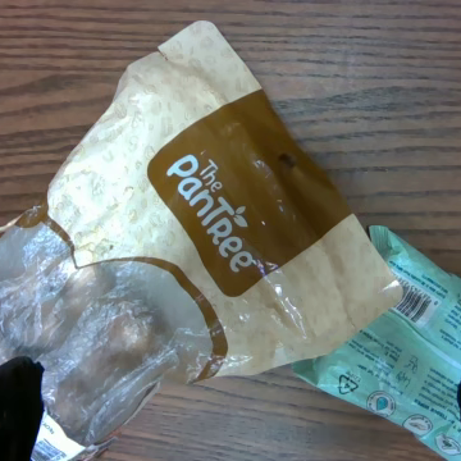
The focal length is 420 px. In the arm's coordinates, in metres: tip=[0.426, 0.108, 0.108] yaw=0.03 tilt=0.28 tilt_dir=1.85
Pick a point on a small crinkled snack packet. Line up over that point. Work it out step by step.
Small crinkled snack packet: at (190, 269)
Where the gripper would land: (274, 284)
Offset right in the picture ≈ -0.035 m
Offset up in the picture ≈ 0.005 m
Picture right, in the arm's axes = (cos(yaw), sin(yaw)) = (cos(0.03), sin(0.03)) = (1.000, 0.030)
Picture up, in the arm's axes = (-sin(yaw), cos(yaw)) = (-0.030, 1.000)
Move = offset right · picture right + offset up · picture up = -0.035 · (1.000, 0.030) + 0.005 · (-0.030, 1.000) = (-0.035, 0.004) m
New position = tip + move = (0.426, 0.108) + (-0.035, 0.004) = (0.391, 0.112) m
Length of the move = √((-0.035)² + 0.004²) = 0.035 m
Already lined up (within 0.02 m)? 0.035 ≥ 0.02, so no
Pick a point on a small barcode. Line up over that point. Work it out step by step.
Small barcode: at (414, 305)
Where the gripper would land: (274, 284)
Offset right in the picture ≈ 0.061 m
Offset up in the picture ≈ -0.013 m
Picture right, in the arm's axes = (cos(yaw), sin(yaw)) = (cos(0.03), sin(0.03)) = (1.000, 0.030)
Picture up, in the arm's axes = (-sin(yaw), cos(yaw)) = (-0.030, 1.000)
Move = offset right · picture right + offset up · picture up = 0.061 · (1.000, 0.030) + (-0.013) · (-0.030, 1.000) = (0.061, -0.011) m
New position = tip + move = (0.426, 0.108) + (0.061, -0.011) = (0.487, 0.097) m
Length of the move = √(0.061² + (-0.011)²) = 0.062 m
Already lined up (within 0.02 m)? 0.062 ≥ 0.02, so no
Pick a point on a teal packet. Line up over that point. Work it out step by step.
Teal packet: at (391, 372)
Where the gripper would land: (274, 284)
Offset right in the picture ≈ 0.052 m
Offset up in the picture ≈ -0.043 m
Picture right, in the arm's axes = (cos(yaw), sin(yaw)) = (cos(0.03), sin(0.03)) = (1.000, 0.030)
Picture up, in the arm's axes = (-sin(yaw), cos(yaw)) = (-0.030, 1.000)
Move = offset right · picture right + offset up · picture up = 0.052 · (1.000, 0.030) + (-0.043) · (-0.030, 1.000) = (0.053, -0.041) m
New position = tip + move = (0.426, 0.108) + (0.053, -0.041) = (0.479, 0.067) m
Length of the move = √(0.053² + (-0.041)²) = 0.067 m
Already lined up (within 0.02 m)? 0.067 ≥ 0.02, so no
